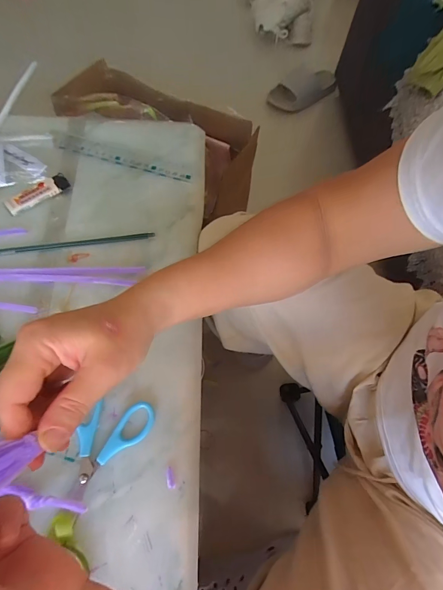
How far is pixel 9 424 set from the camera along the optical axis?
0.555 ft

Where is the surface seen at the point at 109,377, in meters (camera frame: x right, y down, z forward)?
(-0.068, 0.051, 0.192)

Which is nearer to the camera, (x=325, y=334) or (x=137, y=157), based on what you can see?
(x=325, y=334)

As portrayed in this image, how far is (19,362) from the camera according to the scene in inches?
7.00

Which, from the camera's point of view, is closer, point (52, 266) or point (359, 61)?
point (52, 266)

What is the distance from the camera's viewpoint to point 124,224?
0.395m

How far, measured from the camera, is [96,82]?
0.725 meters

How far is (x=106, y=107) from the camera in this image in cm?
61.5

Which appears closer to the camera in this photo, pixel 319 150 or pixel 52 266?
pixel 52 266

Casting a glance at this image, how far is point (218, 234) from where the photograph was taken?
16.54 inches

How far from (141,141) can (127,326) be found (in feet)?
1.129

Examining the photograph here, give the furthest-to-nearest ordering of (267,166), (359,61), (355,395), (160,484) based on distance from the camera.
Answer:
1. (267,166)
2. (359,61)
3. (355,395)
4. (160,484)

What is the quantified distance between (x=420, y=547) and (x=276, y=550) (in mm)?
329

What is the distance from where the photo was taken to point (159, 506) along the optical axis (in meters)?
0.266

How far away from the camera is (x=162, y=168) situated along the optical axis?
444mm

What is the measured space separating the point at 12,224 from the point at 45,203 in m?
0.045

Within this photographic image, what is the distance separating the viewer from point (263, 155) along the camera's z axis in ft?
4.190

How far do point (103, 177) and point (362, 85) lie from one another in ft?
2.706

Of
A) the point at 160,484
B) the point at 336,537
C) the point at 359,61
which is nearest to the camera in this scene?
the point at 160,484

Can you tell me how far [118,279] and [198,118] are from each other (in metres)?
0.477

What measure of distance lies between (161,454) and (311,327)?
0.760ft

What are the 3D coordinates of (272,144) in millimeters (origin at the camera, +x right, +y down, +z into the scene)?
(190, -545, 1273)

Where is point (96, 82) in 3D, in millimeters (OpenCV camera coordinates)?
(-259, -433, 726)
